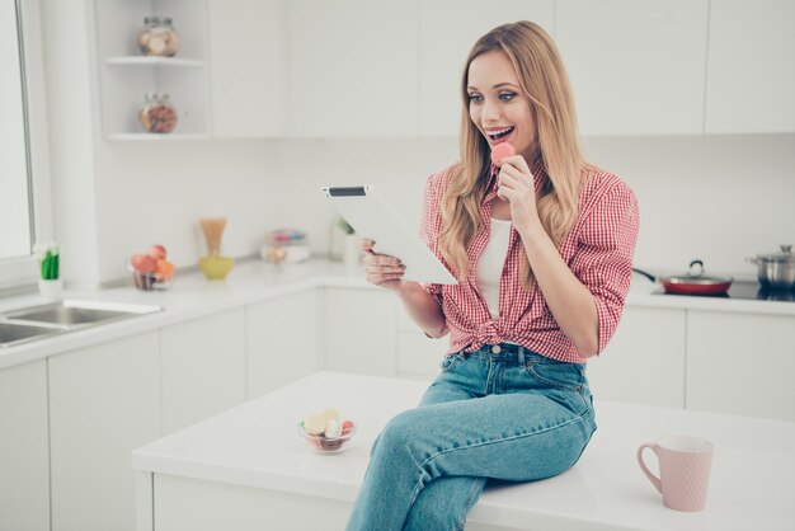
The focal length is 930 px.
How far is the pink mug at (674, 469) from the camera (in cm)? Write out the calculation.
Opposite edges: (636, 458), (713, 458)
Actual span: about 11.5 cm
Apparent span = 713 - 636 = 77 px
Depth = focal length * actual span / apparent span = 930 * 11.5 / 77 = 138.9 cm
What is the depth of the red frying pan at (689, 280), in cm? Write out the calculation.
Opposite edges: (639, 275), (732, 279)
Actual span: about 32.7 cm
Apparent span = sqrt((732 - 639)^2 + (279 - 275)^2) = 93 px
Depth = focal length * actual span / apparent span = 930 * 32.7 / 93 = 327.0 cm
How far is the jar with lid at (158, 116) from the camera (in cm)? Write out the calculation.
Opposite edges: (158, 94), (158, 133)
Actual span: about 14.2 cm
Apparent span = 133 - 94 = 39 px
Depth = focal length * actual span / apparent span = 930 * 14.2 / 39 = 338.6 cm
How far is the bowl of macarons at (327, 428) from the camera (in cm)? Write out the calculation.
Opposite edges: (299, 427), (355, 427)
Actual span: about 9.9 cm
Apparent span = 355 - 299 = 56 px
Depth = focal length * actual span / apparent span = 930 * 9.9 / 56 = 164.4 cm
